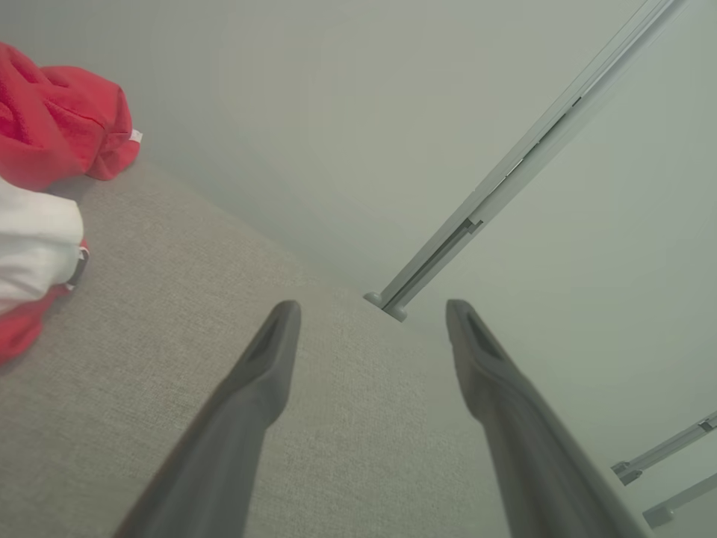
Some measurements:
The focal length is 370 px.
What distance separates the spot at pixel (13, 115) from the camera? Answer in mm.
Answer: 185 millimeters
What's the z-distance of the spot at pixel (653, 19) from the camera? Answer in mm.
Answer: 517 millimeters
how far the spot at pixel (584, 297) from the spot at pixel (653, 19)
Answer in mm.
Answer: 536 millimeters
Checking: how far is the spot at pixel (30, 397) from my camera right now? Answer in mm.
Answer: 174 millimeters
